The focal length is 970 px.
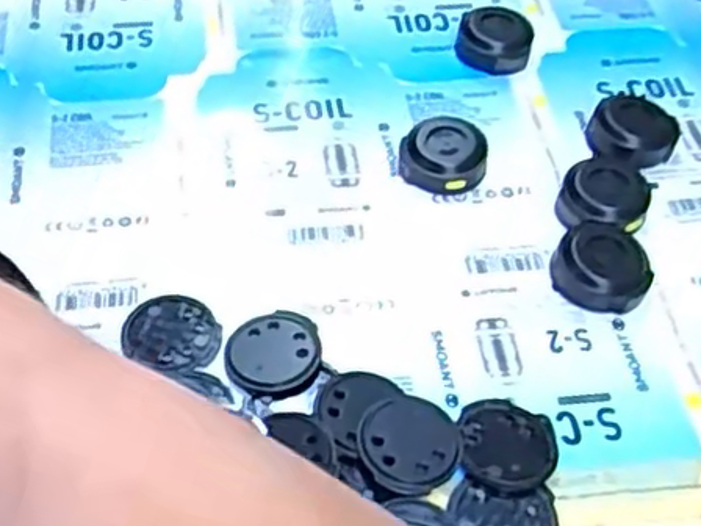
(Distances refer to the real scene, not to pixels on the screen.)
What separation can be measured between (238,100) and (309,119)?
0.030 meters

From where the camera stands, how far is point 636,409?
0.300 metres

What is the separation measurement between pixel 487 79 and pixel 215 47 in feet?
0.364

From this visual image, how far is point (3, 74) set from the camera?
379 millimetres

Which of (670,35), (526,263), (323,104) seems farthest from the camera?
(670,35)

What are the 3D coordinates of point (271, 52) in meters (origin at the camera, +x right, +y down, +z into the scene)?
(-0.033, -0.086, 0.395)

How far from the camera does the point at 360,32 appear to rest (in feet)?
1.336

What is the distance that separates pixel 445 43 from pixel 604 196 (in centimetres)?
10.7

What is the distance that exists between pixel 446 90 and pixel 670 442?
0.162 metres

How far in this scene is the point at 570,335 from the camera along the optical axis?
31.4 cm

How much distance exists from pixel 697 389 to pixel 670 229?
0.062 m

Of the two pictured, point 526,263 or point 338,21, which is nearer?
point 526,263

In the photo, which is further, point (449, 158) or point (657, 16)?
point (657, 16)

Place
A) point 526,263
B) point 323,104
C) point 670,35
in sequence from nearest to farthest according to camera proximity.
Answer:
point 526,263, point 323,104, point 670,35

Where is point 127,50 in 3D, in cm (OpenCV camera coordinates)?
(-9.2, -8.8, 39.5)

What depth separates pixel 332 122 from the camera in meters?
0.369

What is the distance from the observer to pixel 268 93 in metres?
0.379

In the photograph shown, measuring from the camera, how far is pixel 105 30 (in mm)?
401

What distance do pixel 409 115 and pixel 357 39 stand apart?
0.161 ft

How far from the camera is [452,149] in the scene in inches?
13.71

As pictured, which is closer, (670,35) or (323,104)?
(323,104)

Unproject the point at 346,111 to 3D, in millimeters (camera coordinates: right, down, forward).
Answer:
(-2, -58, 374)

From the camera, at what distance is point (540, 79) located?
392 millimetres
